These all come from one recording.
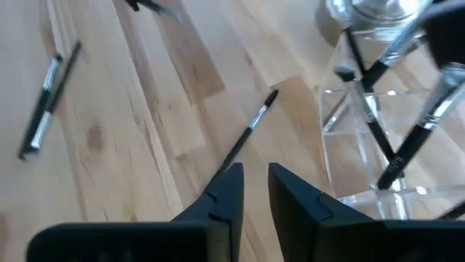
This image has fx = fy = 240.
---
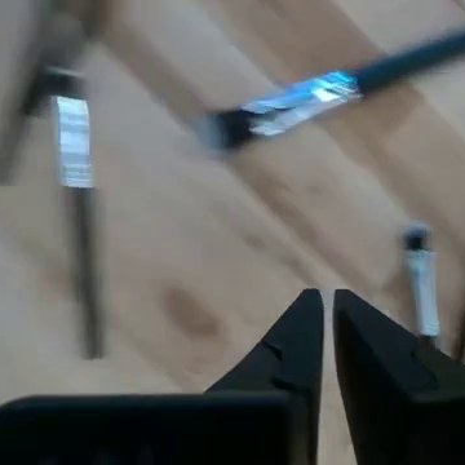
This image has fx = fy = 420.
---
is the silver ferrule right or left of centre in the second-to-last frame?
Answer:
left
